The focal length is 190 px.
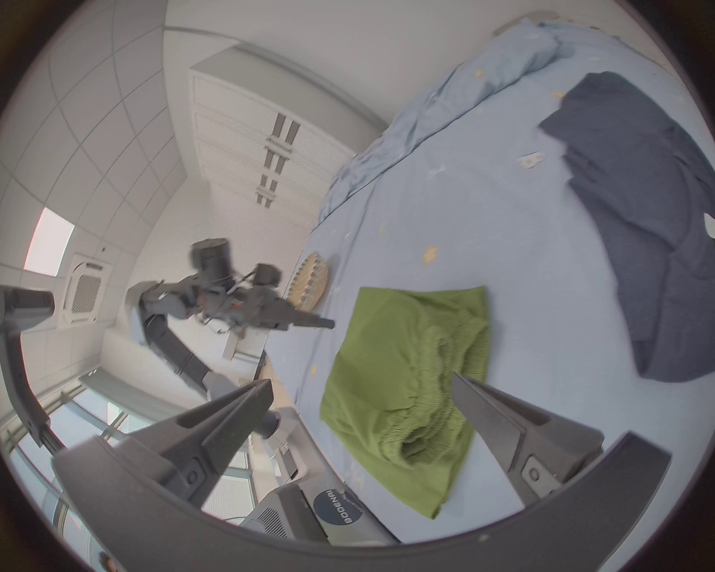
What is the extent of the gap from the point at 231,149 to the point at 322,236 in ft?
4.789

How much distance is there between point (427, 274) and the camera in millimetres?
308

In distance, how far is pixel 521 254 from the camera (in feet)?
0.613

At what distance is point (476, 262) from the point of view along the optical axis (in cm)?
23.8

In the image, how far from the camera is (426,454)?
17.5 cm

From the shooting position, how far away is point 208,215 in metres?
2.860

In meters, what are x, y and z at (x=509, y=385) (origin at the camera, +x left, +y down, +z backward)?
(-0.153, 0.098, -0.147)

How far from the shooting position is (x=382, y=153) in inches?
26.45

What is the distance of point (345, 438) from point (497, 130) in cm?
63.8

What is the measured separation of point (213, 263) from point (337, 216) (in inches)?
32.56

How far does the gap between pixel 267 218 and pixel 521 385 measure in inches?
118.74

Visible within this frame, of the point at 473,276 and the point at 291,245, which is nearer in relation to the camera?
the point at 473,276

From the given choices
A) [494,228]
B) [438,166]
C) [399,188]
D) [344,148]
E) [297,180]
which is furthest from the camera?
[297,180]

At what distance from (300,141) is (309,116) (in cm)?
21.4

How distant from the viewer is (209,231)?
9.474 feet

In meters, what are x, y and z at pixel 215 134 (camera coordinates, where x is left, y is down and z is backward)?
(1.290, -1.388, -1.218)

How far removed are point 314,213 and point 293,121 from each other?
1.127 meters

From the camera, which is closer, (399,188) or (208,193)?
(399,188)

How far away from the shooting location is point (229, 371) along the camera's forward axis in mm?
2821

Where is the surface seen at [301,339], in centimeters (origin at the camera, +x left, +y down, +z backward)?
(19.9, 19.0, -67.2)

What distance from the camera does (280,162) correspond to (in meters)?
1.483

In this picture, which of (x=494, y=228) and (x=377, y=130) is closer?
(x=494, y=228)

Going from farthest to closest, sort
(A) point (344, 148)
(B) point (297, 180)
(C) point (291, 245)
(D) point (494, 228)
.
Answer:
(C) point (291, 245) > (B) point (297, 180) > (A) point (344, 148) > (D) point (494, 228)
